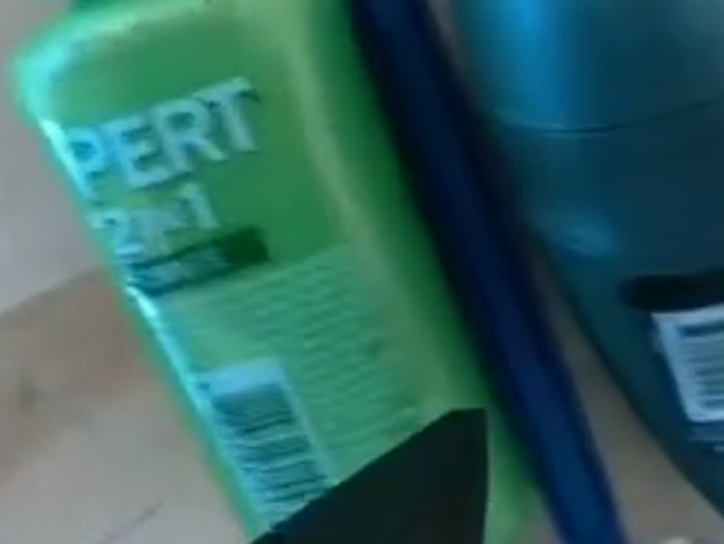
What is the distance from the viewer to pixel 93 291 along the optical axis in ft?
0.463

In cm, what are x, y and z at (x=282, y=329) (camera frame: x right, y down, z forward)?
(-0.8, 0.7, 11.5)

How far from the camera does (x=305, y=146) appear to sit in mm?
109

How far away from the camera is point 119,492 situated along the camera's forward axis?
15.2 centimetres

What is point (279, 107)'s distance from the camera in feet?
0.353

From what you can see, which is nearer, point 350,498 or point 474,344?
point 350,498

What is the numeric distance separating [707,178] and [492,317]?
3.7 centimetres

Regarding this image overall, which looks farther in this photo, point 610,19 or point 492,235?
point 492,235

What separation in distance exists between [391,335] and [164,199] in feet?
0.096

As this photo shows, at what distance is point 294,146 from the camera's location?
10.9cm

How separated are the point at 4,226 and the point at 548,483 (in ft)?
0.261

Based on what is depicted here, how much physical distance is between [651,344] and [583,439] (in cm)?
2.7

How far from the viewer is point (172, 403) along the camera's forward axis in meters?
0.147

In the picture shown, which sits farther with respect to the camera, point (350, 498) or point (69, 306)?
point (69, 306)

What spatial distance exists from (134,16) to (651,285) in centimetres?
6.1

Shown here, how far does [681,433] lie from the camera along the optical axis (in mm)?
118

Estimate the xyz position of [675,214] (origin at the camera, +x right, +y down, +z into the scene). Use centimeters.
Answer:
(3.4, -0.6, 10.0)

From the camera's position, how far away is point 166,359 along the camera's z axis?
4.71 inches

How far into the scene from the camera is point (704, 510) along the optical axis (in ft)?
0.496

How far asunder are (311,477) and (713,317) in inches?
2.08

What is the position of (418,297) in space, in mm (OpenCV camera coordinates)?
(7, 3, 118)
